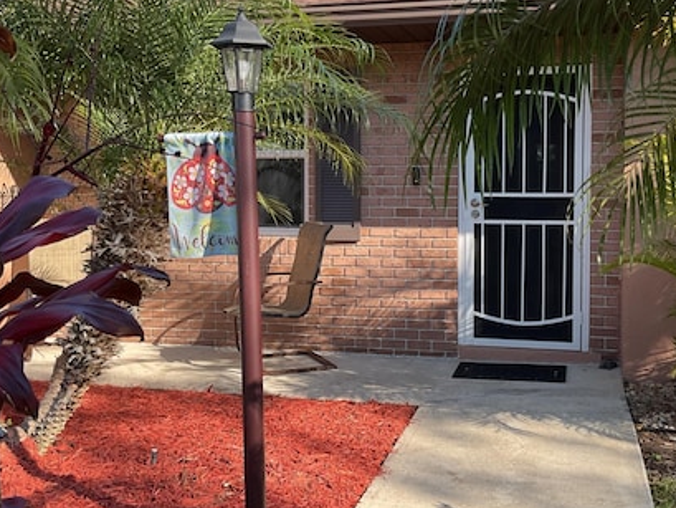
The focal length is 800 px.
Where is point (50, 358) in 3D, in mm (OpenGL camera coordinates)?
(-2758, -995, -7744)

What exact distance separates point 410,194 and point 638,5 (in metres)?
4.21

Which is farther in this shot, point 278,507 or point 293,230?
point 293,230

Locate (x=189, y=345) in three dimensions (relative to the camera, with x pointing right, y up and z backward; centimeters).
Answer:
(-149, -91, -806)

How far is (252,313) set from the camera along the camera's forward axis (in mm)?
3272

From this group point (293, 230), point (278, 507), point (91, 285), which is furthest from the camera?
point (293, 230)

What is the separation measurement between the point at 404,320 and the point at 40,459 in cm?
361

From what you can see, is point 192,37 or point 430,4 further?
point 430,4

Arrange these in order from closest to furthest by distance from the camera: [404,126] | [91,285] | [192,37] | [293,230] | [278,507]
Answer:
1. [91,285]
2. [278,507]
3. [192,37]
4. [404,126]
5. [293,230]

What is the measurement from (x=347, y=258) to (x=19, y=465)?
3669 mm

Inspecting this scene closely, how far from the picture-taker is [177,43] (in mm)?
4632

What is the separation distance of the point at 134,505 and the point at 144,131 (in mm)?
2216

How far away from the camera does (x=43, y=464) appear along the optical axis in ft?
14.9

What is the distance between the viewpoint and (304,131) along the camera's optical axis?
5.55 meters

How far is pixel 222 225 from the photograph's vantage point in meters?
3.80

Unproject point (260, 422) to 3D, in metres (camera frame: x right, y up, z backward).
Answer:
(-0.32, -0.69, -3.29)

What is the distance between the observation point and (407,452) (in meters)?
4.76

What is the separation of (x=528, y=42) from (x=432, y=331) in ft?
14.0

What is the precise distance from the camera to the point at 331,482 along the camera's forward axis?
4.27 metres

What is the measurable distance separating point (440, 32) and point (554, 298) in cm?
430

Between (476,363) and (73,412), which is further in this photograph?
(476,363)

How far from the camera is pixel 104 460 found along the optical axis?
4.58m

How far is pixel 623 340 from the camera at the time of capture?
21.3 feet
